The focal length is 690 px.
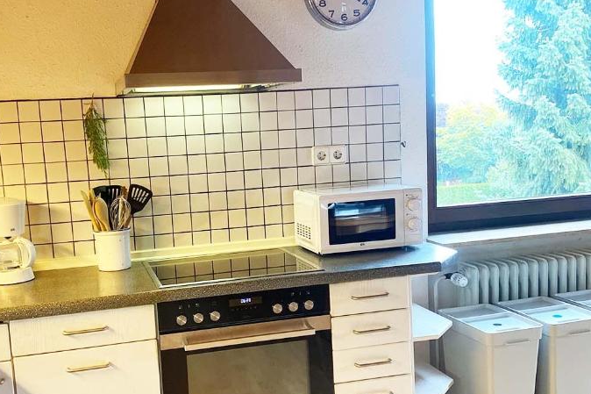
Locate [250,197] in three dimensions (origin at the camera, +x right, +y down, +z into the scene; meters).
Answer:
(-0.19, 0.00, 2.90)

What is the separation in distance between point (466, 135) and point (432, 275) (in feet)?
2.21

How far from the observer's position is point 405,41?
3.05 metres

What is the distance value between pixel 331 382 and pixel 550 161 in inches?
68.0

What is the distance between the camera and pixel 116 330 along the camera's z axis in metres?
2.20

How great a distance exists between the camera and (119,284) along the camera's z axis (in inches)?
91.4

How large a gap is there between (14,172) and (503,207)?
2228 millimetres

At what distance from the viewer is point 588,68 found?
11.5 feet

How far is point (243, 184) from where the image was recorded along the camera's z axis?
2.89 meters

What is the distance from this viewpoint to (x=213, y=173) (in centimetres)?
285

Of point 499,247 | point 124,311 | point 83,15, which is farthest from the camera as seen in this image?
point 499,247

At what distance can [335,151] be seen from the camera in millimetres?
2984

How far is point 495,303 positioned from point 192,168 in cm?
150

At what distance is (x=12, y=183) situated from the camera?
259 centimetres

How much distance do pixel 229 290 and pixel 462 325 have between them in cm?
107

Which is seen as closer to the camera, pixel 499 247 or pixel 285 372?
pixel 285 372

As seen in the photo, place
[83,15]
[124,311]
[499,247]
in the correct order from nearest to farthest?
[124,311] < [83,15] < [499,247]

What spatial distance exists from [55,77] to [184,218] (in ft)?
2.45

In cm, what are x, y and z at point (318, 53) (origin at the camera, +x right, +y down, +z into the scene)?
(9, -60, 294)

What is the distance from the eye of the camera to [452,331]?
9.51 ft

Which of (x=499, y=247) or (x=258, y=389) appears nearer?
(x=258, y=389)

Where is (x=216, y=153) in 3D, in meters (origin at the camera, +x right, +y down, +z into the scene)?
(-0.33, -0.18, 2.84)

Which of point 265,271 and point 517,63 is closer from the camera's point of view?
point 265,271
